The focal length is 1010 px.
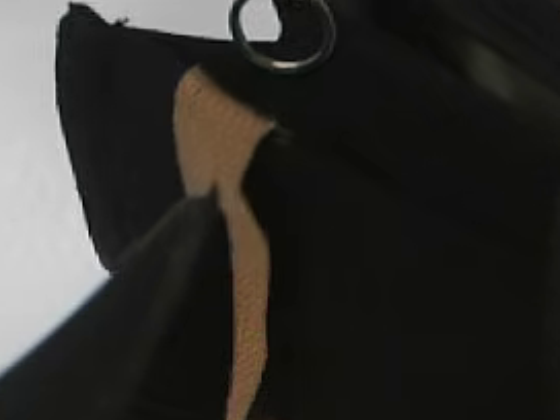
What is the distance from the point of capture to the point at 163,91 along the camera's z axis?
24.8 cm

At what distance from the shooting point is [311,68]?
22.6cm

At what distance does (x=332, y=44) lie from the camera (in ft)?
0.732

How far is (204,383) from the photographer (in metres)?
0.109

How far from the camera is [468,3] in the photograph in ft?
0.742

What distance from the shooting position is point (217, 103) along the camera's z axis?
0.749 feet

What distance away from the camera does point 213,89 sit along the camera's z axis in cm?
22.8

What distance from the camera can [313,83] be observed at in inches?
8.96
